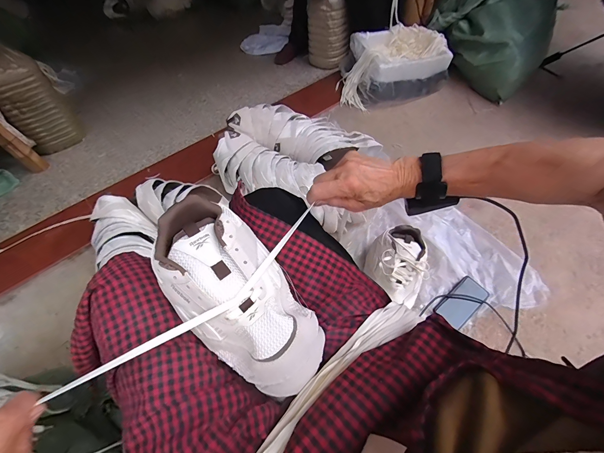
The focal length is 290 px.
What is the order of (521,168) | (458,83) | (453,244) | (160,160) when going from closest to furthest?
1. (521,168)
2. (453,244)
3. (160,160)
4. (458,83)

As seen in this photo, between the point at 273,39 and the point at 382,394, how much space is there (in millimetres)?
1819

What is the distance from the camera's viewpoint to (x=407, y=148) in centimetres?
110.3

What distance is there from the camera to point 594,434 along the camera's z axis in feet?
0.514

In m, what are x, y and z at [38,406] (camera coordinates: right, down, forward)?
(-0.210, 0.144, 0.228)

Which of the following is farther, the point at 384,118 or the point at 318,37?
the point at 318,37

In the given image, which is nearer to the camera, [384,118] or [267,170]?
[267,170]

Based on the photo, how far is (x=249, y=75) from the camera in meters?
1.418

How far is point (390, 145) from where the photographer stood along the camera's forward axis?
1122 mm

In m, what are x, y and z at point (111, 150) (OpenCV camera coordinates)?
(-0.753, -0.299, 1.132)

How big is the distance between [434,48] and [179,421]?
144.2cm

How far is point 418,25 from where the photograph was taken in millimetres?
1212

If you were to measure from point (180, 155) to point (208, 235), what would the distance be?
83.5 cm

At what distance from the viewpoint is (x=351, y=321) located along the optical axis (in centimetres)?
36.8

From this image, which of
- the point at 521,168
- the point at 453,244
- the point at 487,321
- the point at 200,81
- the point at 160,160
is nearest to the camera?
the point at 521,168

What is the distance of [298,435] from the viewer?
0.267 metres

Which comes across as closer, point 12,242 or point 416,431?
point 416,431

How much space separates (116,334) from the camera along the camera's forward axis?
31.6 cm

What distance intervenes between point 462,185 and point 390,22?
3.964 feet

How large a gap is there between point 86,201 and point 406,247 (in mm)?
1015

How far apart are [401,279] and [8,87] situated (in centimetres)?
138.8

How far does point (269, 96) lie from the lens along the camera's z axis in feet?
4.200

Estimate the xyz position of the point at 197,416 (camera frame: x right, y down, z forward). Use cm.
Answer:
(-11.0, 19.8, 30.0)
